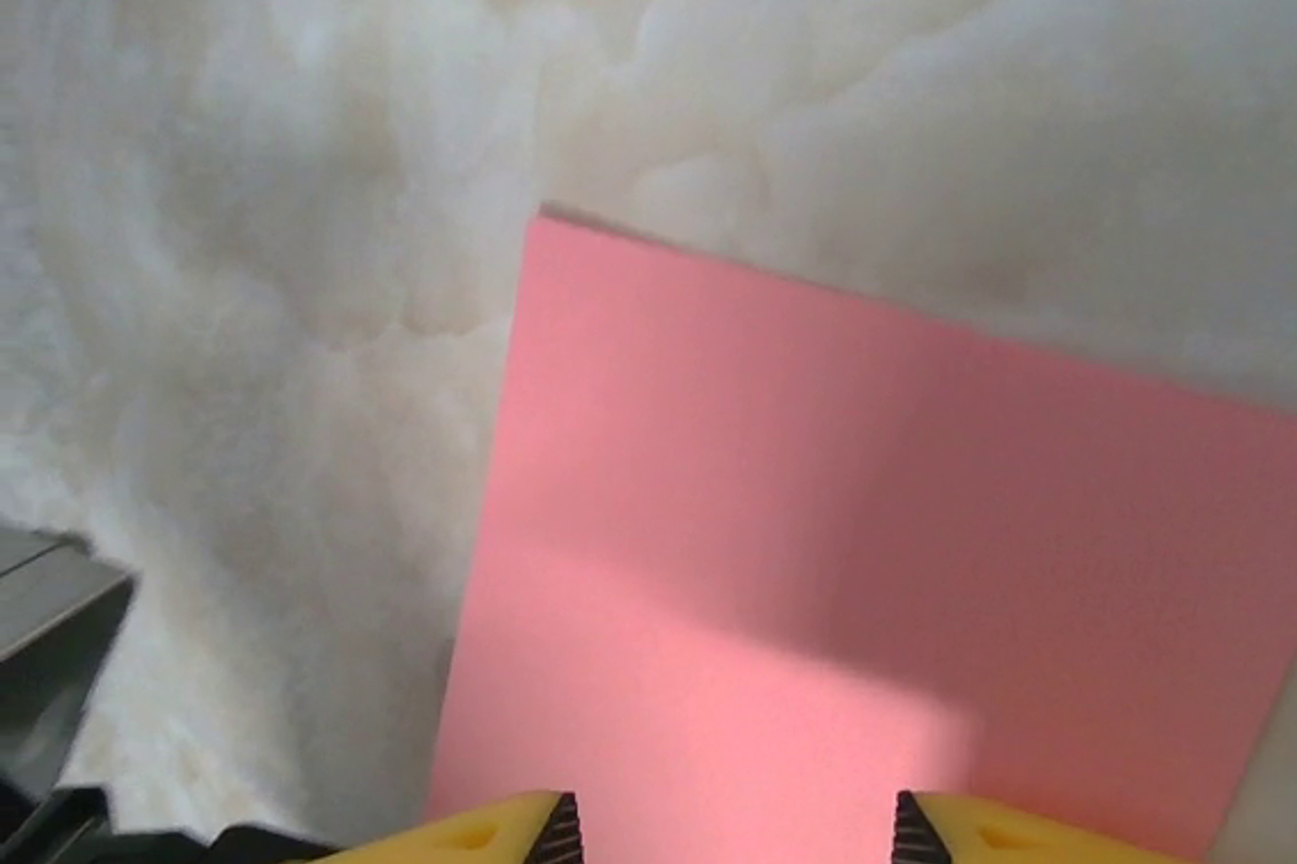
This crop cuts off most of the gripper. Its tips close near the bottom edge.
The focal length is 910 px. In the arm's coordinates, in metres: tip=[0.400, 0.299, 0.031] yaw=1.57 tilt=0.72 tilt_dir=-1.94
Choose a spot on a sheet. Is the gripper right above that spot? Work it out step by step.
Sheet: at (917, 553)
Going straight down, the gripper lands at: (837, 763)
Offset right in the image: about 0.009 m
Offset up in the image: about 0.028 m
Image right, in the arm's axes = (cos(yaw), sin(yaw)) = (cos(1.57), sin(1.57)) = (0.001, 1.000)
Image up, in the arm's axes = (-sin(yaw), cos(yaw)) = (-1.000, 0.001)
Move = offset right * image right + offset up * image up = 0.009 * (0.001, 1.000) + 0.028 * (-1.000, 0.001) = (-0.028, 0.009) m
Goal = tip + move = (0.400, 0.299) + (-0.028, 0.009) = (0.372, 0.308) m
Length of the move = sqrt((-0.028)^2 + 0.009^2) = 0.029 m
Lined up (within 0.02 m)? 0.029 >= 0.02, so no
